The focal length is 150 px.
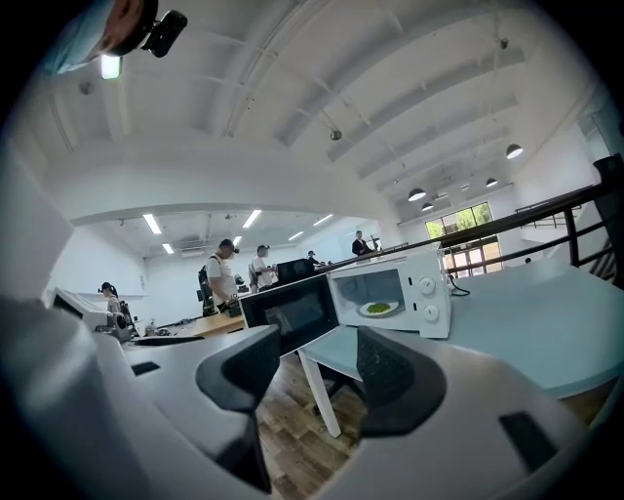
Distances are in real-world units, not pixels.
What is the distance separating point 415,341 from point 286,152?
3.479m

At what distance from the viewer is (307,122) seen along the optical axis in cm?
216.4

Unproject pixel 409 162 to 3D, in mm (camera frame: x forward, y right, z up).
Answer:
(3508, 2845, 2627)

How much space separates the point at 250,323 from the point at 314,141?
346.1cm

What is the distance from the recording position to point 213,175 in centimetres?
175.5

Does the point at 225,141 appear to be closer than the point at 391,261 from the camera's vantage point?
No

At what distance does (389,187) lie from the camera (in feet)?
14.641

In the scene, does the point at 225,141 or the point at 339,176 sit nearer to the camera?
the point at 225,141

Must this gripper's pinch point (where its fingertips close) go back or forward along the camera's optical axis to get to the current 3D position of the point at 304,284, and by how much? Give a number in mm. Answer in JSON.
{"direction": "forward", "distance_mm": 459}

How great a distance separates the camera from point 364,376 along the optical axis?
0.078 meters

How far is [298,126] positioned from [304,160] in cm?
80.4

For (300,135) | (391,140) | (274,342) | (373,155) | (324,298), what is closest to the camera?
(274,342)

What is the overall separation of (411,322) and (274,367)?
47.0cm

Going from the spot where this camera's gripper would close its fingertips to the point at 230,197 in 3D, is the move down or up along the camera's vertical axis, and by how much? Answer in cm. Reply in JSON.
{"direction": "up", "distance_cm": 82.1}

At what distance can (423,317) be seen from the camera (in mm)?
329

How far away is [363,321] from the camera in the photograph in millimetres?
523

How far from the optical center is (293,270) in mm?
1255

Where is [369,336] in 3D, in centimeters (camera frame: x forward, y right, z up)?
(7.7, 3.3, -5.0)

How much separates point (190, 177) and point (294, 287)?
2227 mm

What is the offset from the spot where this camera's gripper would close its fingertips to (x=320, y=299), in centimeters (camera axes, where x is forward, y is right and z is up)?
(48.7, 3.4, -14.6)

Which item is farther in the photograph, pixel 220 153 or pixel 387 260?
pixel 220 153

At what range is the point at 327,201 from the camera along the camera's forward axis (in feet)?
10.589

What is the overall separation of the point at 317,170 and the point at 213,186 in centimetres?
234.8

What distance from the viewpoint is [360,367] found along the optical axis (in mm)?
83

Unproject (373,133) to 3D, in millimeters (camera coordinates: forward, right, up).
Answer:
(2662, 1358, 2668)

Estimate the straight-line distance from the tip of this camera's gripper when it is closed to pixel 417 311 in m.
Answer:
0.393

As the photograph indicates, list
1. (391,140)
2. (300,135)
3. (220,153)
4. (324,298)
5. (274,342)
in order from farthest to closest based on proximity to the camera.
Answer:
(391,140) > (300,135) > (220,153) > (324,298) > (274,342)
